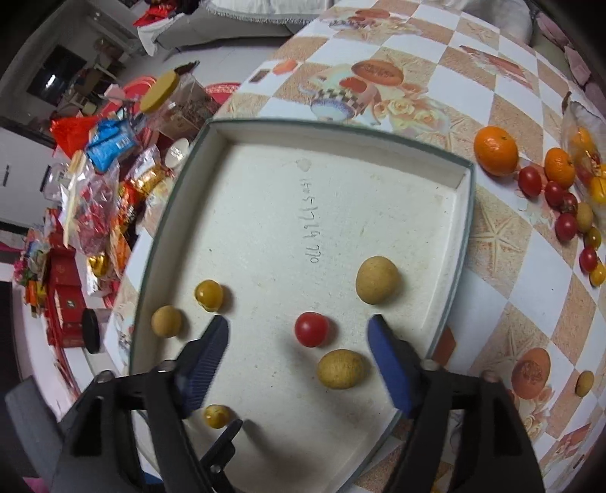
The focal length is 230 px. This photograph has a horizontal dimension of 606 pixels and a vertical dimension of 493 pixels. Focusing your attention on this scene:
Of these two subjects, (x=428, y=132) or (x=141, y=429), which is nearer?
(x=428, y=132)

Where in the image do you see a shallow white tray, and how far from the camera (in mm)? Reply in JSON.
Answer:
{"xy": [459, 212], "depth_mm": 118}

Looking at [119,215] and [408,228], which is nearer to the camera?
[408,228]

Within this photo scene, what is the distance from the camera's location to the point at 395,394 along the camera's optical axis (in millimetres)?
73

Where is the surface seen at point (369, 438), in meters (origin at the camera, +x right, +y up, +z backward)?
(0.050, -0.124, -0.119)

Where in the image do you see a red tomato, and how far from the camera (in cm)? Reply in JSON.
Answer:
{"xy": [311, 329], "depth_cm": 13.0}

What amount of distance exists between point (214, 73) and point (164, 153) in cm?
113.7

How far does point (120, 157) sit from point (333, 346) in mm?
597

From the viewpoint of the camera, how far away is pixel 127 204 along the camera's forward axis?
0.38 metres

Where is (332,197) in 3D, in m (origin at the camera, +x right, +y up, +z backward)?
(0.024, 0.043, -0.156)

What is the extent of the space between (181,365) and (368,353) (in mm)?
110

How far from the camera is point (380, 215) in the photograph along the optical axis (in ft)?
0.47

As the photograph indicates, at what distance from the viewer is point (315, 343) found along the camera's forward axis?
0.13 m

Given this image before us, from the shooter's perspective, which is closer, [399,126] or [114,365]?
[399,126]

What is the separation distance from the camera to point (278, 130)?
0.15 metres

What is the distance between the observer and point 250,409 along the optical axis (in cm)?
15.3

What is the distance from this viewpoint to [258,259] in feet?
0.55

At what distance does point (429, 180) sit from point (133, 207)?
0.48 meters

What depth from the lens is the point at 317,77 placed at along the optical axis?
0.18 metres
